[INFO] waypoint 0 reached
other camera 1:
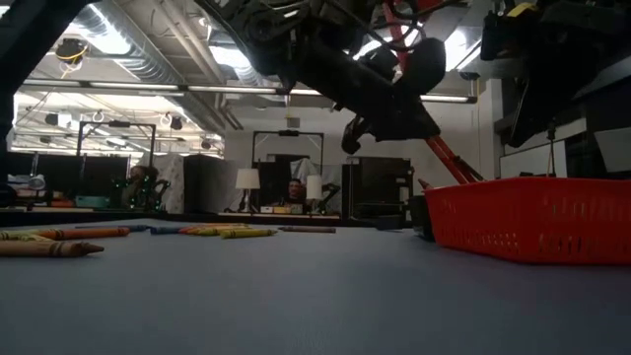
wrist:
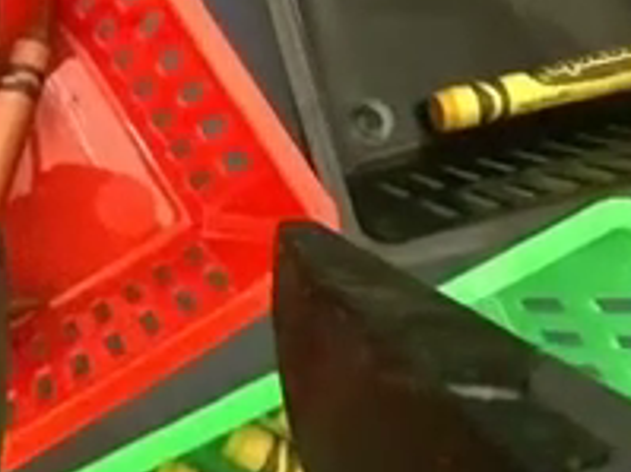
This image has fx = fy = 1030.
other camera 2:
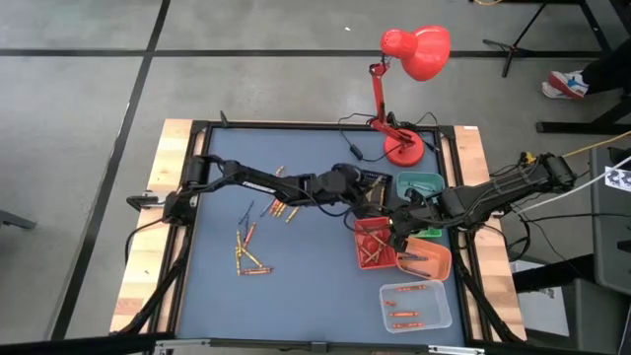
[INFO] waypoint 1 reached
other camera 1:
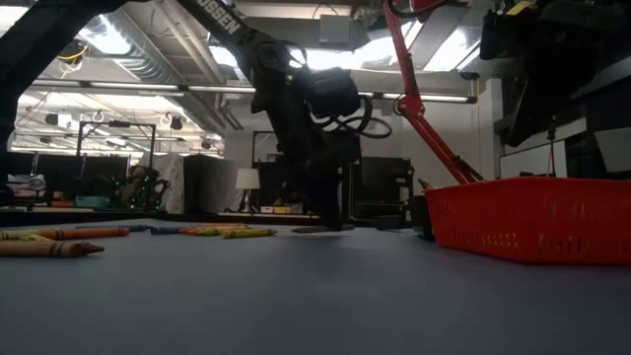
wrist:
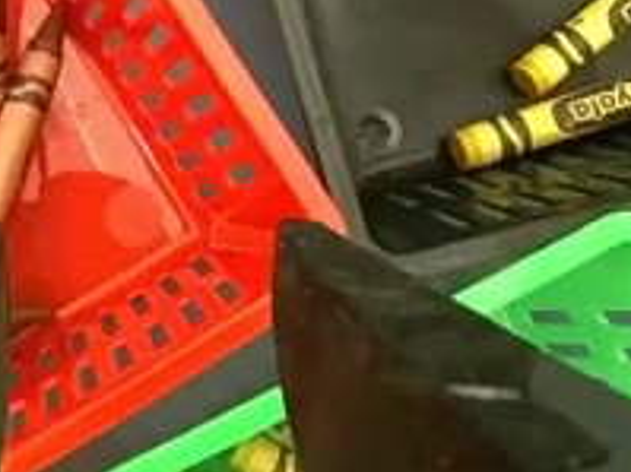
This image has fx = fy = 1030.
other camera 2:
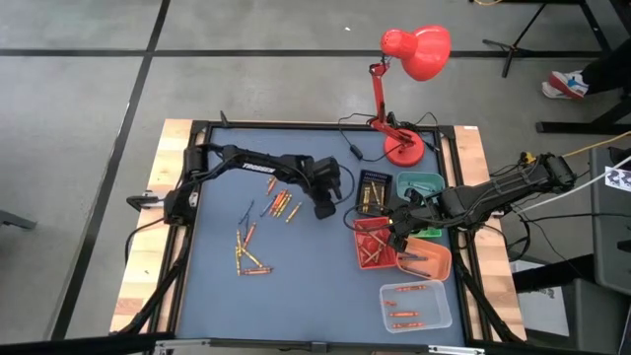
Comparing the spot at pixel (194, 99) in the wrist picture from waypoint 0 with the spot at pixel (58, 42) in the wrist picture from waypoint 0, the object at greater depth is the spot at pixel (58, 42) in the wrist picture from waypoint 0.
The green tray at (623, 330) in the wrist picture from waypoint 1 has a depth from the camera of 0.199 m.
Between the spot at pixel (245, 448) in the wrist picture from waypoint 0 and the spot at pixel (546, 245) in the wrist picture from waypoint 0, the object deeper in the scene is the spot at pixel (245, 448) in the wrist picture from waypoint 0.
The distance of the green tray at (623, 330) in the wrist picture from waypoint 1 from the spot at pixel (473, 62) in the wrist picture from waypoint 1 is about 0.063 m.
